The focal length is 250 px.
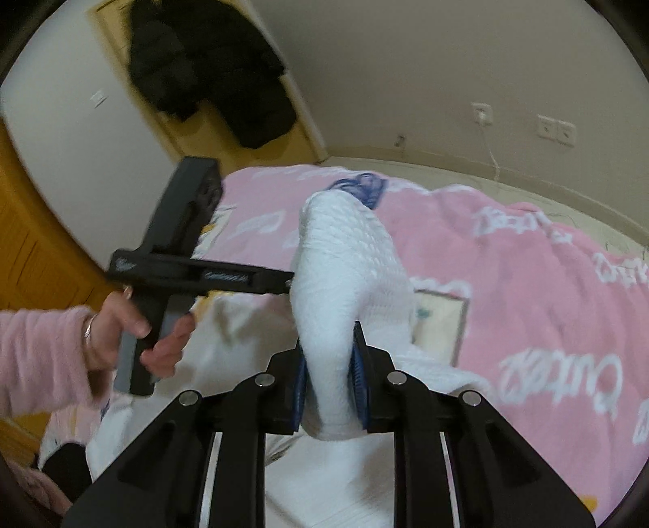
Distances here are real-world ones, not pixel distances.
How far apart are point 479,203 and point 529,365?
202 mm

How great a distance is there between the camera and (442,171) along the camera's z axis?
1.14 metres

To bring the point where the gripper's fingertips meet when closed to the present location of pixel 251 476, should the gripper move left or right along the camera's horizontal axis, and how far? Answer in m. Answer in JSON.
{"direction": "left", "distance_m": 0.018}

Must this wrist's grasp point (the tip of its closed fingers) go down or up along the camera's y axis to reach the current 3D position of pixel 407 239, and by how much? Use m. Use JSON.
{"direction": "up", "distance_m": 0.072}

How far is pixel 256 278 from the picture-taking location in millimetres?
147

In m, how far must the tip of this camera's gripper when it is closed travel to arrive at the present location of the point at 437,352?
0.12

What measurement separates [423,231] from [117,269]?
12.10 inches

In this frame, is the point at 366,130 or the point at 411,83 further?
the point at 366,130

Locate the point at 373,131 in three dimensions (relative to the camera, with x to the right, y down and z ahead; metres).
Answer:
(0.278, -0.825, 1.308)

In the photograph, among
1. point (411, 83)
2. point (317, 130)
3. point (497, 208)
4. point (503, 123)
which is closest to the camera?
point (497, 208)

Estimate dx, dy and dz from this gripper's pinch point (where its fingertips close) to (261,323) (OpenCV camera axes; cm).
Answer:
(-8.5, 3.1, 17.2)

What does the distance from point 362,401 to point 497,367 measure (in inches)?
6.64

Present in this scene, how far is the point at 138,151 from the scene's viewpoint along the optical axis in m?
0.98

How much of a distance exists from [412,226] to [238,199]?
45.7cm

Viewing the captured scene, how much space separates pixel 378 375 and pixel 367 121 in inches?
59.87

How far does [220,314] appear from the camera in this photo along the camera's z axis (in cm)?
34.5

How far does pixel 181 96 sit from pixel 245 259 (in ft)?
3.68

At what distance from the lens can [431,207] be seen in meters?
0.30

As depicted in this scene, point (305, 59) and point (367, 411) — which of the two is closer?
point (367, 411)

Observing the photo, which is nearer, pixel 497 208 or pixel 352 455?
pixel 352 455

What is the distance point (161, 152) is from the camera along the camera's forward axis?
1.06 m

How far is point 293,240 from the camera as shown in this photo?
1.274 ft

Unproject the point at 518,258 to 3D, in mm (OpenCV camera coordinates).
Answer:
(198, -12, 201)

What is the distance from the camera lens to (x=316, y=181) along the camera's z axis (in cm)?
47.5

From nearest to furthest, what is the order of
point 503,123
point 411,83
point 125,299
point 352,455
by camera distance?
point 125,299
point 352,455
point 503,123
point 411,83

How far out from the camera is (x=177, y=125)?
3.419ft

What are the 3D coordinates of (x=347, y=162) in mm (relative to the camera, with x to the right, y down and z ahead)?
(139, -746, 1612)
